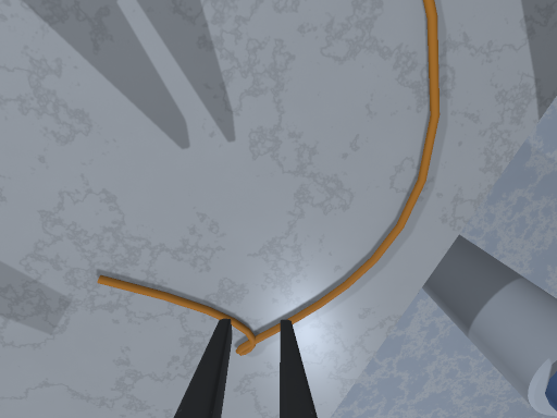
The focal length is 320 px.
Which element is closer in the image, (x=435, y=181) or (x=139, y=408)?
(x=435, y=181)

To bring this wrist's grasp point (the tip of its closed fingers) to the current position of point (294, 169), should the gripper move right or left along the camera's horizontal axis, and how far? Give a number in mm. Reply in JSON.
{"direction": "right", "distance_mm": 19}

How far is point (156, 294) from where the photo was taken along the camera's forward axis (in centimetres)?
20.8

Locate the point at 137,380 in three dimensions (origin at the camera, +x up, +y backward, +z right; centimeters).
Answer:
(-12.6, -23.7, -10.4)

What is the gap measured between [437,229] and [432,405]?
4.366 ft

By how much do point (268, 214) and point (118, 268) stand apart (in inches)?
3.97

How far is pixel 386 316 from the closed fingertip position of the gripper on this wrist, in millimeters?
143

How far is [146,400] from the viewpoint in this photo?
0.24 metres

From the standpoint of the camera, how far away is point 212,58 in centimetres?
16.8

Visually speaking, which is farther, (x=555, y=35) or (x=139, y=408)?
(x=139, y=408)

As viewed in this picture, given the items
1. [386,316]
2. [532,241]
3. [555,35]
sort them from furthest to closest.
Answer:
[532,241] > [386,316] > [555,35]

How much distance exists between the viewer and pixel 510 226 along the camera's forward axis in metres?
0.98

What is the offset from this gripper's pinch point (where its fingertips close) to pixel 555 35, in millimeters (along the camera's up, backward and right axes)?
(152, -45, 170)

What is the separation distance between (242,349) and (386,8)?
0.23 m

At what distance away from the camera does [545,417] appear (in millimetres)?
1344

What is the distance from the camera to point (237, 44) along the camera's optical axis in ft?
0.55

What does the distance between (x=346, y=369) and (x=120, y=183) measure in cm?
21.8

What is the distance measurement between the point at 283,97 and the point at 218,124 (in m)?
0.04

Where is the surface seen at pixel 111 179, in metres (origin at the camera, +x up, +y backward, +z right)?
(0.017, -0.183, -0.095)

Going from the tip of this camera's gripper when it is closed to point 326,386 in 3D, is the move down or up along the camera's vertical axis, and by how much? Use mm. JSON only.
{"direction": "down", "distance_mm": 94}

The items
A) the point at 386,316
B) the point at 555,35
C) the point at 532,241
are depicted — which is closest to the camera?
the point at 555,35

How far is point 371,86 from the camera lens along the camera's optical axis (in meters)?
0.18

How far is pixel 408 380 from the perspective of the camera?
3.805ft

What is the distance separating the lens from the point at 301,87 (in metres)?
0.18

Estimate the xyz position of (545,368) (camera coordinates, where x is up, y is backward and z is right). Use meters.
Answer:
(-0.129, -0.261, 0.217)

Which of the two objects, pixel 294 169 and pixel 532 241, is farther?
pixel 532 241

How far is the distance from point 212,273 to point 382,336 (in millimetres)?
143
